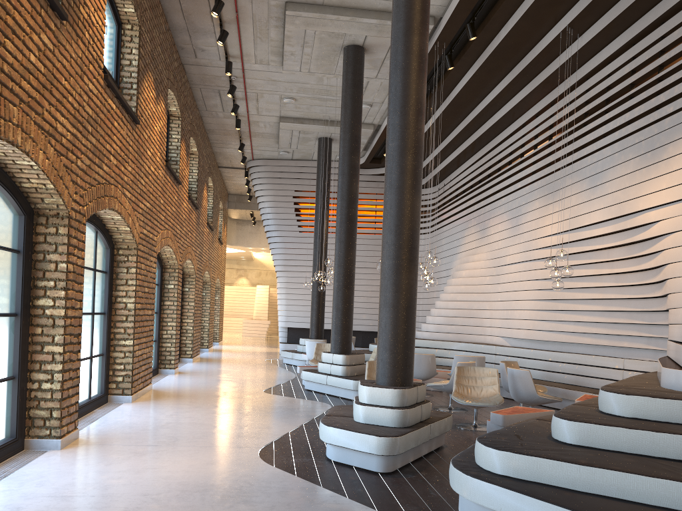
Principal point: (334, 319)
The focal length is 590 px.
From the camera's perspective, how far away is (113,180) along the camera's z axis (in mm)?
6931

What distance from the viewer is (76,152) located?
5597 millimetres

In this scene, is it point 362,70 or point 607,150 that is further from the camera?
point 362,70

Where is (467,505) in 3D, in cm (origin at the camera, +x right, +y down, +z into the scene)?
(91, 127, 399)

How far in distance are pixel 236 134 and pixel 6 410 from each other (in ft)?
39.9

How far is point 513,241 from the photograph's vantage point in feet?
37.4

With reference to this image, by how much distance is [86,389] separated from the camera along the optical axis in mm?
7493

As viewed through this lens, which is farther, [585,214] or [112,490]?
[585,214]

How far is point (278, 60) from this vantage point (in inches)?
437

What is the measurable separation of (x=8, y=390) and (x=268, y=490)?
257cm

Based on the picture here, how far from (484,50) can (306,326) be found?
10.6 meters

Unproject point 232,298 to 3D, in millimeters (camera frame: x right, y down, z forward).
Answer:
(-6392, -1288, 36770)

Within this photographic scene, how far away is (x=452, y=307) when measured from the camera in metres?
13.2

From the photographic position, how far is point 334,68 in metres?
11.1

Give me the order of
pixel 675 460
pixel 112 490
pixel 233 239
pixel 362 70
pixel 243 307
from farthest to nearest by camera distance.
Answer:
pixel 243 307
pixel 233 239
pixel 362 70
pixel 112 490
pixel 675 460

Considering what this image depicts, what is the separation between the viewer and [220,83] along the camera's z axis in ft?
40.6

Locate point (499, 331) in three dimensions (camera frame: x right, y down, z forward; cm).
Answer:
(335, 24, 1189)

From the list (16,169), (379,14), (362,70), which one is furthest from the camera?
(362,70)

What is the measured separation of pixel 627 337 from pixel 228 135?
37.8ft

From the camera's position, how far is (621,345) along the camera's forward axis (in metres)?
8.91

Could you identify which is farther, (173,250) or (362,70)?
(173,250)

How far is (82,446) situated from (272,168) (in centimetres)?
1399

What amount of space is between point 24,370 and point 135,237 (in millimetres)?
3210
